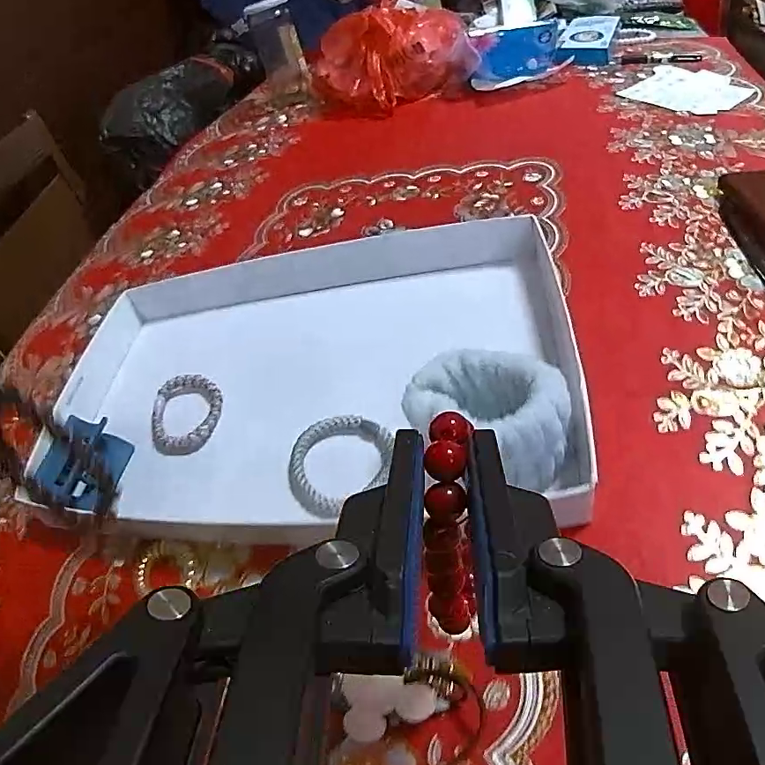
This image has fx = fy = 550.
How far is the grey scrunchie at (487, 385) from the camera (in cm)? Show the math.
True size ≈ 7.7 cm
Edges: (425, 364), (570, 446)
Size in the image = √((570 - 425)² + (446 - 364)²) = 167 px
Distance = focal length × true size / size in the image = 550 × 7.7 / 167 = 25.4 cm
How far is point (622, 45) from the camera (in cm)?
72.1
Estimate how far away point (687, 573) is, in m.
0.194
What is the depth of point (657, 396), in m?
0.268
